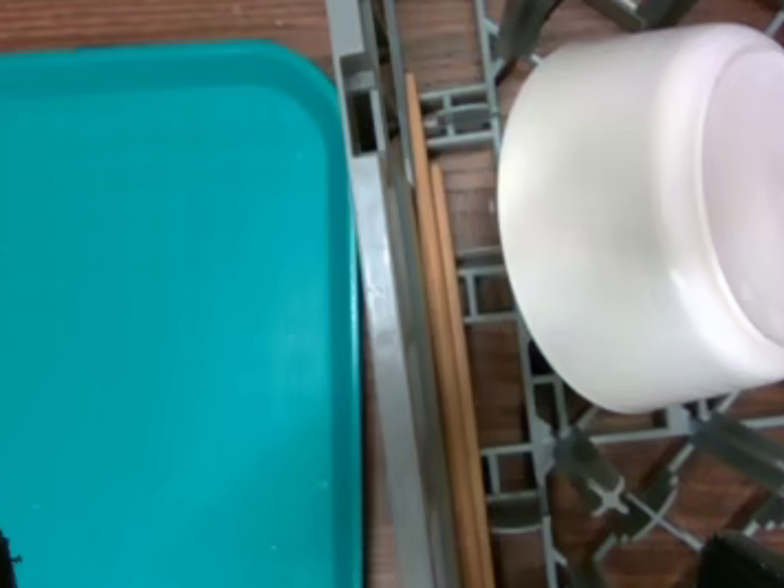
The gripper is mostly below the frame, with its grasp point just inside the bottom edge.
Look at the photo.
Prompt: How far left/right must the TCP travel to sit in line with the small white bowl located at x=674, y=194?
[a] left 0.076 m [b] right 0.076 m
Response: [b]

Prompt: How far should the fingers shift up or down, in the wrist frame, to be in line with the small white bowl?
[a] down 0.025 m [b] up 0.025 m
Response: [b]

Prompt: Determine the axial distance between the fingertips and the small white bowl.
[a] 0.094 m [b] 0.045 m
Response: [a]

